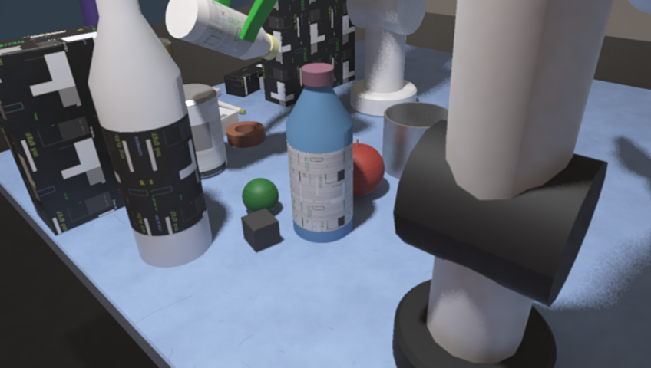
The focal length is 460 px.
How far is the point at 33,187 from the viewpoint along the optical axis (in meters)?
0.49

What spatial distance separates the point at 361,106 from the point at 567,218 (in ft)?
1.90

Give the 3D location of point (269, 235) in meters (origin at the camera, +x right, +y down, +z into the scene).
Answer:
(-0.058, 0.054, 0.482)

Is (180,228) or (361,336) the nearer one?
(361,336)

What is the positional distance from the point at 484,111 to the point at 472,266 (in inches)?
3.79

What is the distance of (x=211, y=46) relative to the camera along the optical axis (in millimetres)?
502

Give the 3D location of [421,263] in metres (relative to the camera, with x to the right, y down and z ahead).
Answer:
(0.096, 0.080, 0.461)

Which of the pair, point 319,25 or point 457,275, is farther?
point 319,25

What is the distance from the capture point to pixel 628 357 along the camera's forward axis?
0.36 metres

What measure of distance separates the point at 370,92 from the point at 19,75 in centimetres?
51.1

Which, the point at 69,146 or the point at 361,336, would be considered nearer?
the point at 361,336

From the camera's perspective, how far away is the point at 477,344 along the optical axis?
0.31 meters

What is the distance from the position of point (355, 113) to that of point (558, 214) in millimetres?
589

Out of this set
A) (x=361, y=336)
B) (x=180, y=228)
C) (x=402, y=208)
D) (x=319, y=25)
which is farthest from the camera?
(x=319, y=25)

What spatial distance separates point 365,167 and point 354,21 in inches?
13.14

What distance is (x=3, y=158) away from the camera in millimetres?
686

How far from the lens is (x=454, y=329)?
12.31 inches

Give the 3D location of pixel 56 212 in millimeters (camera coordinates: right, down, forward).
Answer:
(-296, 32, 507)

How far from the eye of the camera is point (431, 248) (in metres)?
0.29

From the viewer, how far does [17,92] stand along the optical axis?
44.1 centimetres

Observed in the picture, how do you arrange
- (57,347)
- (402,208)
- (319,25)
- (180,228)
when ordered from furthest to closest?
(57,347) → (319,25) → (180,228) → (402,208)

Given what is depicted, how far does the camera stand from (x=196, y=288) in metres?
0.44

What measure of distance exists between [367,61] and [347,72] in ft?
0.52
